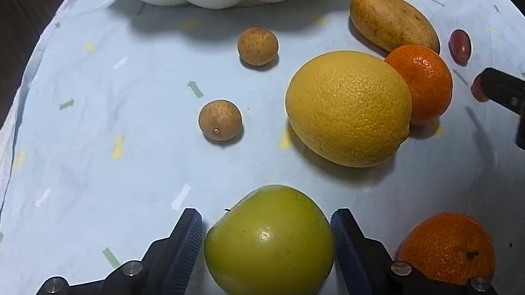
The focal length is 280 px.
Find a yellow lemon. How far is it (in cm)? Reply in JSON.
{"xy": [347, 102], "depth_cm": 10.8}
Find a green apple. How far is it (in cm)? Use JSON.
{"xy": [268, 251], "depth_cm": 8.1}
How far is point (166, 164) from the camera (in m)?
0.145
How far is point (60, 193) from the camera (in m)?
0.135
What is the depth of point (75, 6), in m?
0.230
